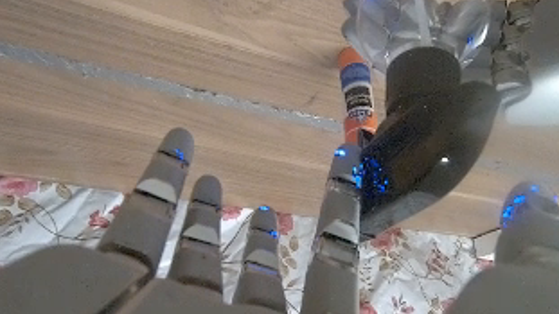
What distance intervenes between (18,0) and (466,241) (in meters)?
0.847

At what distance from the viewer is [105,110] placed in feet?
1.449

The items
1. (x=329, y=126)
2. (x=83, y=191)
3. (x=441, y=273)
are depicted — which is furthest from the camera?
(x=441, y=273)

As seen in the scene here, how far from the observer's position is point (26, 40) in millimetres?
361

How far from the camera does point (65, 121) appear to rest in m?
0.455

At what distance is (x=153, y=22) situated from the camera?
343 millimetres

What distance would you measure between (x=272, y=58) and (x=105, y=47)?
0.140 metres

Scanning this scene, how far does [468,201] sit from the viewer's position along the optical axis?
2.200ft

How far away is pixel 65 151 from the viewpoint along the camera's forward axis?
20.06 inches

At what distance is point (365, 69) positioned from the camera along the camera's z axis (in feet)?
1.169

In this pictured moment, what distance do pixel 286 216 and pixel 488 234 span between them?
46.2 centimetres

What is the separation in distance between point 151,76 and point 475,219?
0.642 metres

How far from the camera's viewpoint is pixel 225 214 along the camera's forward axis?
2.160 feet

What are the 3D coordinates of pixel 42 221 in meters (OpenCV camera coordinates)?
(-0.313, 0.083, 0.561)

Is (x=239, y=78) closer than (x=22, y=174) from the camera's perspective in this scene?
Yes

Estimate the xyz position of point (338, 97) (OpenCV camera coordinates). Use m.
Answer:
(0.064, -0.055, 0.425)

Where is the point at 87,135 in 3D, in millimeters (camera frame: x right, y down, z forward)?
(-212, -19, 479)

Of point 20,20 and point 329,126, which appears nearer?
point 20,20

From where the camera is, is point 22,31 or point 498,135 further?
point 498,135

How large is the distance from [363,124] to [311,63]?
0.084 meters

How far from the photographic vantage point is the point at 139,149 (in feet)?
1.666

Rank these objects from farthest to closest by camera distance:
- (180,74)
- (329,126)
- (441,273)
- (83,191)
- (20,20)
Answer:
(441,273)
(83,191)
(329,126)
(180,74)
(20,20)

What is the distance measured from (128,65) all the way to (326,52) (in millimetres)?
176
